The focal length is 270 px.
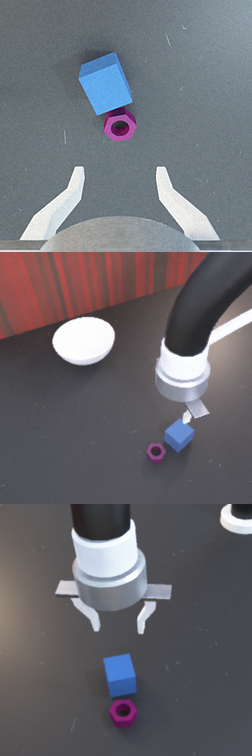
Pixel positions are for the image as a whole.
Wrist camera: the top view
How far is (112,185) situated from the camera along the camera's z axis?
1.187 feet

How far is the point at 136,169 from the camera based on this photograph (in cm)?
35.0

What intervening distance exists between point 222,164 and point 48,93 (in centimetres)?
23.5

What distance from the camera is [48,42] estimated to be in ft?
0.845

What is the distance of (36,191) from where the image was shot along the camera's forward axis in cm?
35.8

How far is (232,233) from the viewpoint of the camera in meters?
0.434

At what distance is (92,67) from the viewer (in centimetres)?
25.2

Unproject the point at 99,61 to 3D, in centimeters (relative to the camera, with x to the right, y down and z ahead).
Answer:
(-2.5, -6.3, 25.9)

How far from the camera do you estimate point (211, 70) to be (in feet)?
0.937

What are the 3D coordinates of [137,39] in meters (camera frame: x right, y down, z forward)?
(0.011, -0.085, 0.262)

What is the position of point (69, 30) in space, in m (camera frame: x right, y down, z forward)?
(-0.054, -0.090, 0.254)

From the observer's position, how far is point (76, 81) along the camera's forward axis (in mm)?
280

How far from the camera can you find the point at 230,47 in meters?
0.274
